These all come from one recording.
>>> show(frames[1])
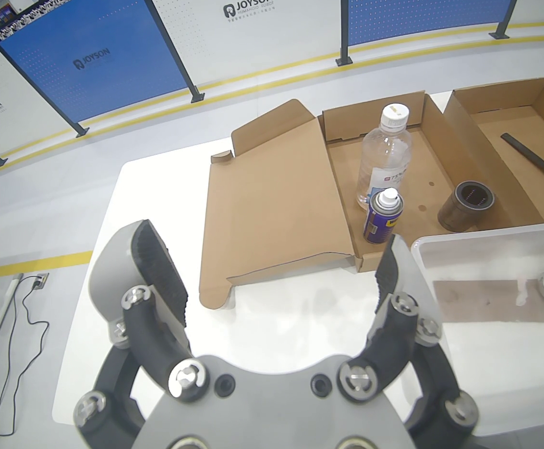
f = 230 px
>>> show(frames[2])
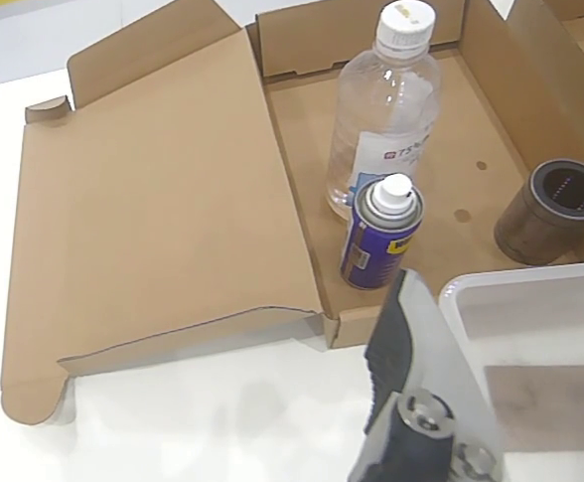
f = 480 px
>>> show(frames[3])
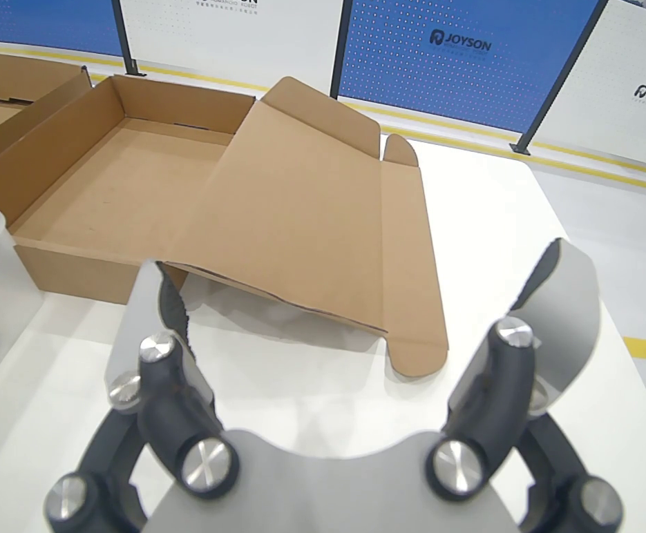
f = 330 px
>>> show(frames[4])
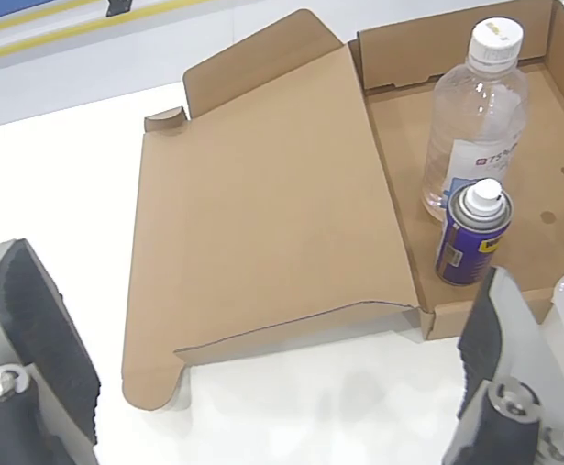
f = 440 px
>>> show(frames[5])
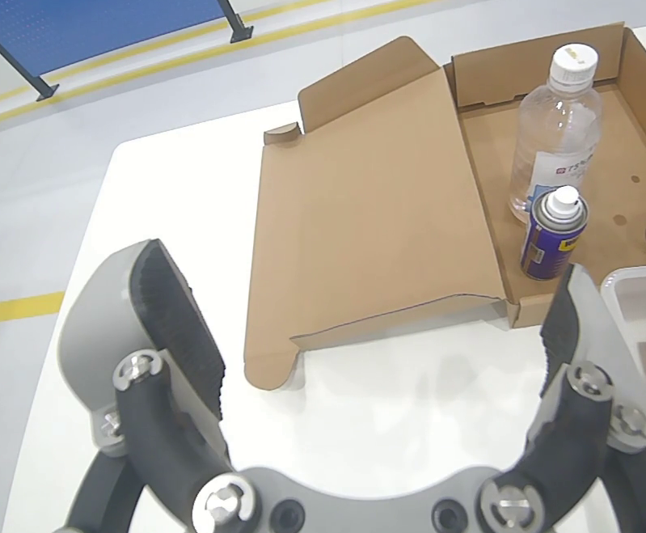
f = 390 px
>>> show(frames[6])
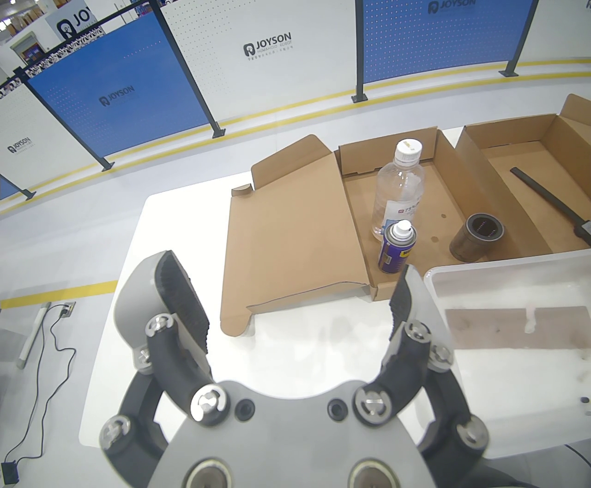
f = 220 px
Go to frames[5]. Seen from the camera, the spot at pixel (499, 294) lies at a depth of 30.3 centimeters.
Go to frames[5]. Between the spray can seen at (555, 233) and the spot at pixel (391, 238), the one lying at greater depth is the spot at pixel (391, 238).
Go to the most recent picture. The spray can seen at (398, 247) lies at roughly 30.8 centimeters from the camera.
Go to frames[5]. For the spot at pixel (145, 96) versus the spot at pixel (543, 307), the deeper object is the spot at pixel (145, 96).
